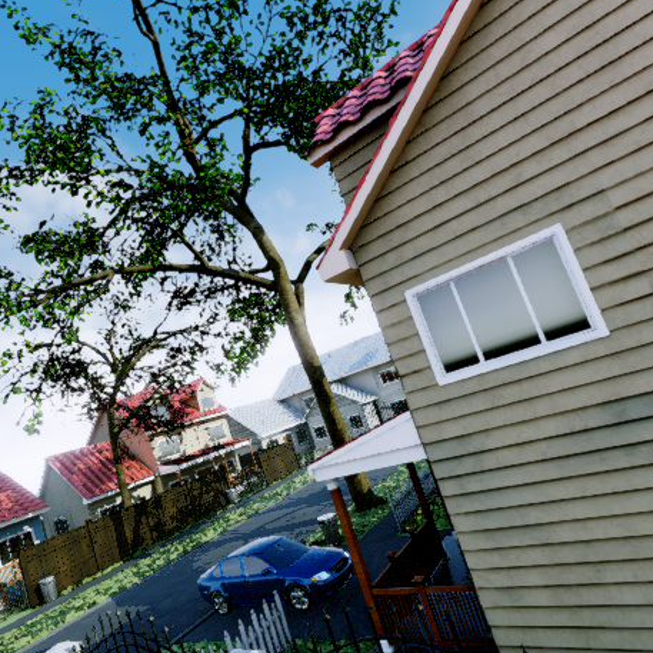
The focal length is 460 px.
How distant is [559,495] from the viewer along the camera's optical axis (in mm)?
5804

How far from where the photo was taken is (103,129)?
20.4 m

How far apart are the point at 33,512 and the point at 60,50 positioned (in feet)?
72.3

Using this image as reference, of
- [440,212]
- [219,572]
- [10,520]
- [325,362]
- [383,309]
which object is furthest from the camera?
[325,362]

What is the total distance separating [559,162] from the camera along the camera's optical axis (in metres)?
5.78

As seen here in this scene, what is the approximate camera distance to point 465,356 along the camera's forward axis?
6.36 metres

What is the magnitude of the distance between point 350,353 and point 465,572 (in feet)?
128

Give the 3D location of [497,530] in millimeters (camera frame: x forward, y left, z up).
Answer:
(6147, -2203, -2685)

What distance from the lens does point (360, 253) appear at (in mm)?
6996

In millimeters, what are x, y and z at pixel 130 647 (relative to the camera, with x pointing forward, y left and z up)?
(11326, 5271, -8651)

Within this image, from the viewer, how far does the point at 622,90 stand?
18.0 ft

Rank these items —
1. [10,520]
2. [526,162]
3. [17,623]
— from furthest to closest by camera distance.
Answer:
[10,520]
[17,623]
[526,162]

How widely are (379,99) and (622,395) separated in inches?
199

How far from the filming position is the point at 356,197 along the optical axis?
6.70 m

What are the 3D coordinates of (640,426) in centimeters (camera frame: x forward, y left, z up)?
(544, -342, -112)

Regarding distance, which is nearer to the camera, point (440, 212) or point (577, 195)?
point (577, 195)

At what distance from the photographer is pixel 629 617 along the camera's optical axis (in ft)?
18.0

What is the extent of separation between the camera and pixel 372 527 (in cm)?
1540

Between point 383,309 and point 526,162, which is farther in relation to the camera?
point 383,309

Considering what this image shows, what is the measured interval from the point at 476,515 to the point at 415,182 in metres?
4.58

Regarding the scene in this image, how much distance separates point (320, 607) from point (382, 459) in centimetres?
580

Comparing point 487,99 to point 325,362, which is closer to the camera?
point 487,99

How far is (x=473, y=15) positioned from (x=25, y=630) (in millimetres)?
21669
